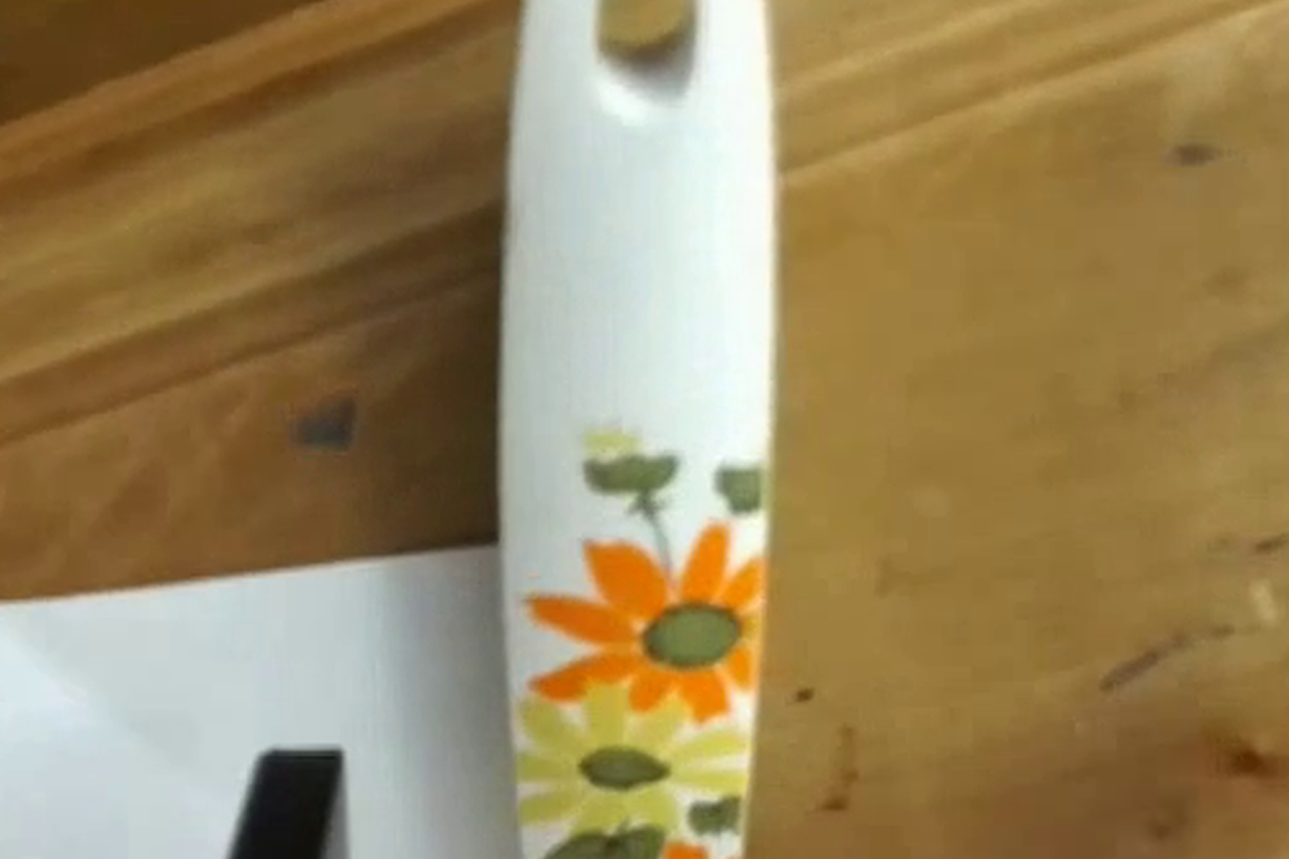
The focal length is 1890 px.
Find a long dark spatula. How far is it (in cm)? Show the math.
Pixel: (644, 299)
Opposite edges: (500, 504), (770, 508)
Apparent span = sqrt((770 - 500)**2 + (508 - 504)**2) = 270 px
True span ~ 2.1 cm
Depth = focal length * true span / apparent span = 1890 * 2.1 / 270 = 14.7 cm
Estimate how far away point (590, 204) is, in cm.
13.2
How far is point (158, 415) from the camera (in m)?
0.168
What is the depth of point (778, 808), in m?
0.194
